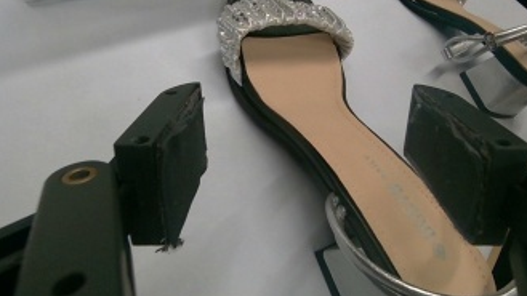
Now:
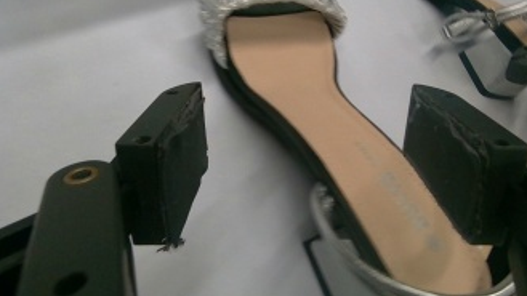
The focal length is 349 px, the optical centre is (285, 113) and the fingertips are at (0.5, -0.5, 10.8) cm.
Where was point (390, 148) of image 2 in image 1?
[397, 162]
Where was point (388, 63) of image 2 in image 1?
[393, 82]
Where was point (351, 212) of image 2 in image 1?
[362, 220]
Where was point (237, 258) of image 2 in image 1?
[253, 266]
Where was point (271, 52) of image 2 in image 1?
[283, 70]
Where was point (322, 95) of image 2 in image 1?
[332, 111]
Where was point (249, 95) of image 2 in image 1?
[263, 111]
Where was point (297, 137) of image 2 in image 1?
[309, 150]
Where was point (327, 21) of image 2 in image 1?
[335, 42]
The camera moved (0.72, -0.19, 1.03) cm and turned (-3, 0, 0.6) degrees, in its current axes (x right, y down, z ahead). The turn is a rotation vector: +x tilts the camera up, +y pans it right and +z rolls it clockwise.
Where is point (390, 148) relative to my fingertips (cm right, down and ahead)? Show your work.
Match in image 1: (397, 162)
Lens distortion: small
With the camera's turn undone = (397, 162) rotated by (3, 0, -0.6) degrees = (397, 142)
Parallax in x = 397 - 390 = 7 px, too small to triangulate
Depth ≈ 17.2 cm
Right of the camera = (x - centre x) × depth / focal length = (390 - 285) × 17.2 / 349 = 5.2 cm
Down from the camera = (y - centre y) × depth / focal length = (148 - 113) × 17.2 / 349 = 1.7 cm
Offset = (right, down, depth) - fingertips = (5.2, 1.7, 17.2) - (0.5, -0.5, 10.8) = (4.7, 2.2, 6.4) cm
Between the fingers? no
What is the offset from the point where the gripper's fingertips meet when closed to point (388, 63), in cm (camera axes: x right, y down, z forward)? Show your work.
Match in image 1: (393, 82)
Lens distortion: small
With the camera's turn undone = (393, 82) rotated by (3, 0, -0.6) degrees = (393, 62)
Parallax in x = 393 - 388 = 5 px, too small to triangulate
Depth ≈ 27.6 cm
Right of the camera = (x - centre x) × depth / focal length = (388 - 285) × 27.6 / 349 = 8.1 cm
Down from the camera = (y - centre y) × depth / focal length = (63 - 113) × 27.6 / 349 = -4.0 cm
Offset = (right, down, depth) - fingertips = (8.1, -4.0, 27.6) - (0.5, -0.5, 10.8) = (7.6, -3.5, 16.8) cm
Between the fingers? no
